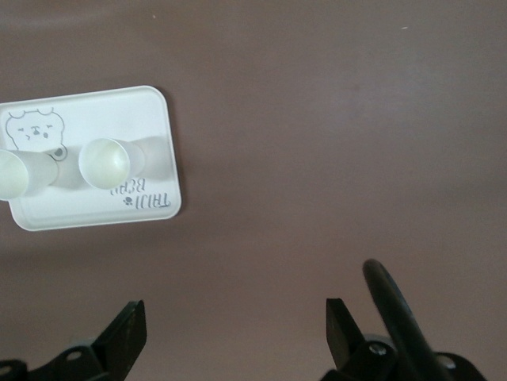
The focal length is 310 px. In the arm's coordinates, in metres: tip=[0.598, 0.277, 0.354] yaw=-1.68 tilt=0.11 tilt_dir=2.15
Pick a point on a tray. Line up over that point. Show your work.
Tray: pixel (151, 110)
Spot straight below the gripper: (264, 188)
Error right in the image ≈ -0.185 m
Error up in the image ≈ 0.131 m
Image right, in the arm's axes = (cos(yaw), sin(yaw)) = (cos(-1.68), sin(-1.68)) = (-0.109, -0.994)
Image up, in the arm's axes = (-sin(yaw), cos(yaw)) = (0.994, -0.109)
Move = error right · image right + error up · image up = -0.185 · (-0.109, -0.994) + 0.131 · (0.994, -0.109) = (0.150, 0.170) m
Target = tip + move = (0.598, 0.277) + (0.150, 0.170) = (0.748, 0.447) m
Length of the move = √(0.150² + 0.170²) = 0.227 m
Lined up already (within 0.02 m)? 0.227 ≥ 0.02, so no
